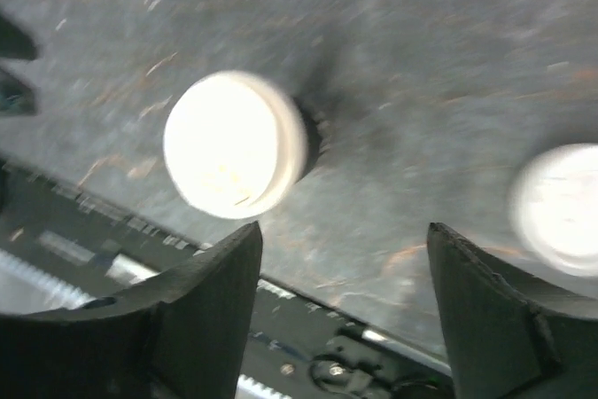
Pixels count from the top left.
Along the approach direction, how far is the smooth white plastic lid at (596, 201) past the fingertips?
8.0 centimetres
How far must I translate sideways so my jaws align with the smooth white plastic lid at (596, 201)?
Right 17.6 centimetres
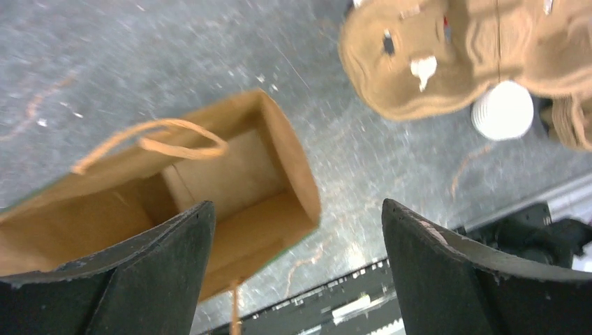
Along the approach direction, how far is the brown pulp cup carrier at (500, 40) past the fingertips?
11.2 centimetres
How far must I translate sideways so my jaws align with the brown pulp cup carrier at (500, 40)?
Right 13.6 centimetres
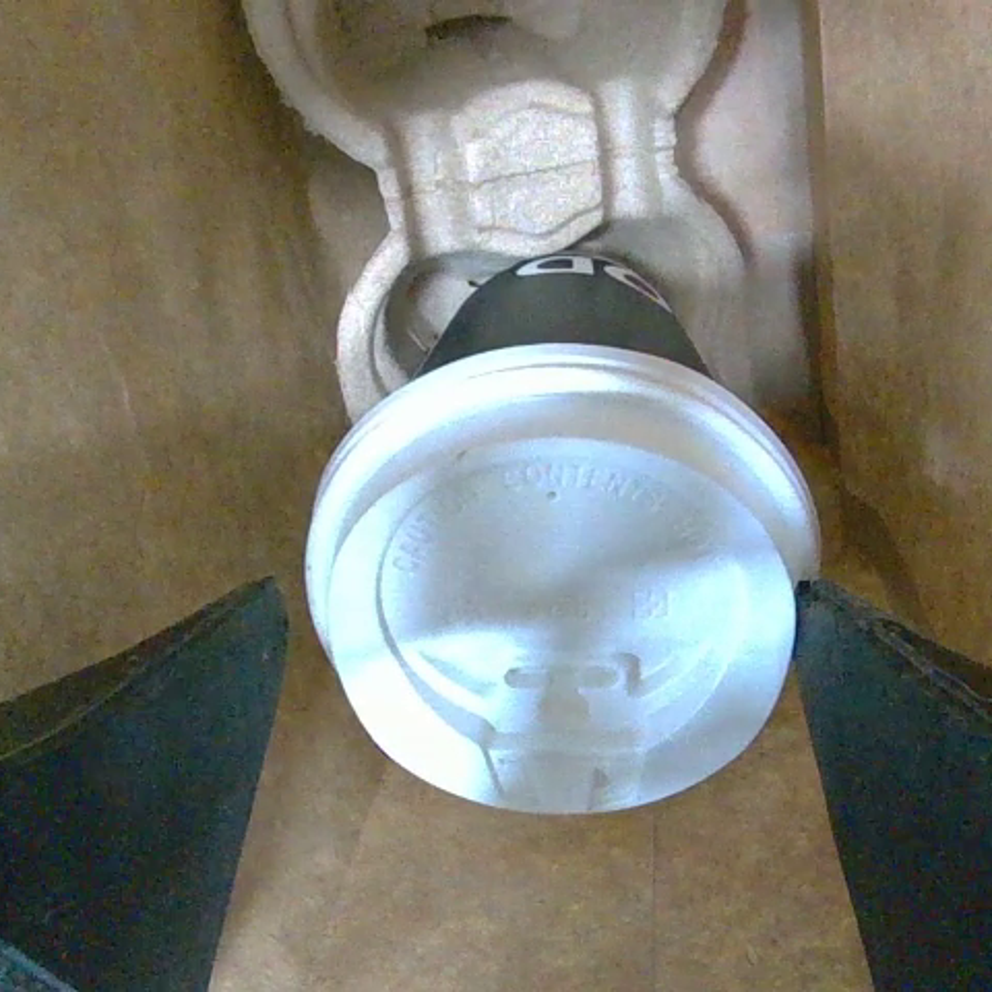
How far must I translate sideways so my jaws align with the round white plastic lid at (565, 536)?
Right 0.5 centimetres
